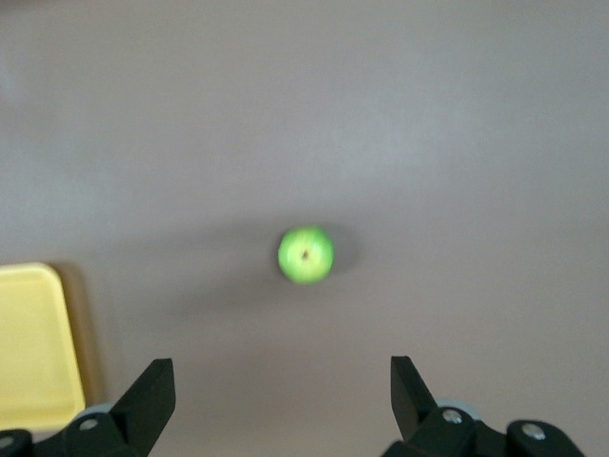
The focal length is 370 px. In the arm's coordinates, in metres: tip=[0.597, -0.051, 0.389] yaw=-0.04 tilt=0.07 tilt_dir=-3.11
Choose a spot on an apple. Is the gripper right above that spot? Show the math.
Apple: at (305, 254)
Spot straight below the gripper: (313, 245)
Gap right in the image ≈ -0.010 m
Gap up in the image ≈ -0.011 m
Image right, in the arm's axes = (cos(yaw), sin(yaw)) = (cos(-0.04), sin(-0.04)) = (0.999, -0.040)
Image up, in the arm's axes = (-sin(yaw), cos(yaw)) = (0.040, 0.999)
Move = gap right × image right + gap up × image up = -0.010 × (0.999, -0.040) + (-0.011) × (0.040, 0.999) = (-0.010, -0.011) m
Target = tip + move = (0.597, -0.051) + (-0.010, -0.011) = (0.587, -0.062) m
Length of the move = √((-0.010)² + (-0.011)²) = 0.015 m
Lined up (within 0.02 m)? 0.015 < 0.02, so yes
